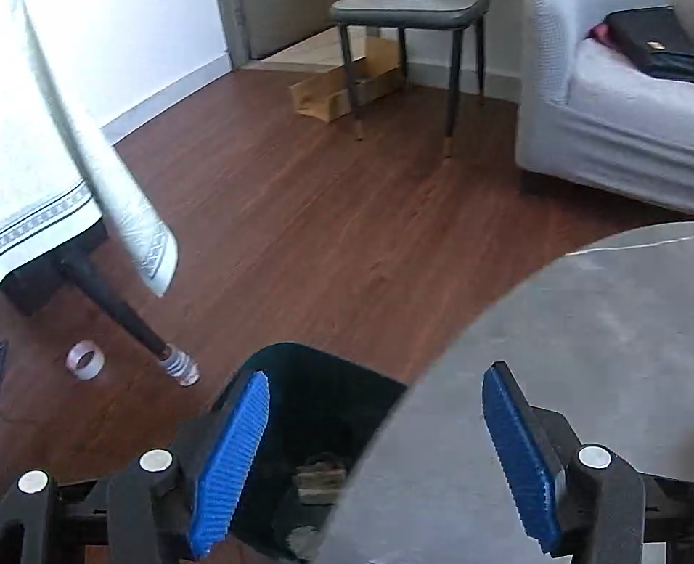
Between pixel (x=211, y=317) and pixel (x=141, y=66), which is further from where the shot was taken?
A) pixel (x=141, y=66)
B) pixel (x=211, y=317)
A

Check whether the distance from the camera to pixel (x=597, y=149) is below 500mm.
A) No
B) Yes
A

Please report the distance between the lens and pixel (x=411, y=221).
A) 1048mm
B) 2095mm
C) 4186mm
A

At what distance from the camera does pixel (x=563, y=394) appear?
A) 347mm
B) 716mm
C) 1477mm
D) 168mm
D

